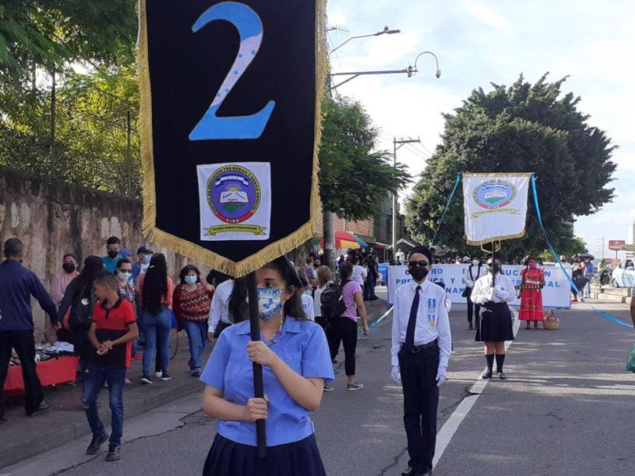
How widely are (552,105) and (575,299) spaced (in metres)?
17.4

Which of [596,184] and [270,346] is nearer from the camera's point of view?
[270,346]

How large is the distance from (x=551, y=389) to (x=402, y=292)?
4.37 metres

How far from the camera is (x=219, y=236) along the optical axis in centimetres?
337

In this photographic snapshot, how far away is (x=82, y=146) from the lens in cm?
1294

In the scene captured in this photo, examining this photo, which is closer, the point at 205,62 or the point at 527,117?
the point at 205,62

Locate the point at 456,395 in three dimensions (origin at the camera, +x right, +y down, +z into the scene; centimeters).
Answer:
(174, 197, 926)

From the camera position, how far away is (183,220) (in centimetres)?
344

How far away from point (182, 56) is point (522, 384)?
25.9 ft

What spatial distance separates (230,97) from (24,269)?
517 cm

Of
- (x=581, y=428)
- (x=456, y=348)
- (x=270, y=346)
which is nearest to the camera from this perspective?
(x=270, y=346)

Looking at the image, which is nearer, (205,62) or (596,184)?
(205,62)

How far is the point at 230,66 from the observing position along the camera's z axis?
3389 millimetres

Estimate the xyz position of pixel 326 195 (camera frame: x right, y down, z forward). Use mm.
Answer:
(248, -1193, 20969)

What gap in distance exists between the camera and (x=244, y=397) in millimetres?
2992

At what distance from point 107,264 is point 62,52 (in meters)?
3.66

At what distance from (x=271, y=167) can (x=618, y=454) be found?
15.6 ft

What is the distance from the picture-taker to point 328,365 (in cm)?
305

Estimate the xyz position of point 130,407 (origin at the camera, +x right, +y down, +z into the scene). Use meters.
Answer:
(-2.12, 1.92, 8.37)

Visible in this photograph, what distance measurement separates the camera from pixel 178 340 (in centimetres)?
1339

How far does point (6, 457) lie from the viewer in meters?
6.37

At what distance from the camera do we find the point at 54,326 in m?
7.96

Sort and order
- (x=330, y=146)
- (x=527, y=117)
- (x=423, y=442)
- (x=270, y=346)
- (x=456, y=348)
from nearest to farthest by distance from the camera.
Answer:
(x=270, y=346), (x=423, y=442), (x=456, y=348), (x=330, y=146), (x=527, y=117)
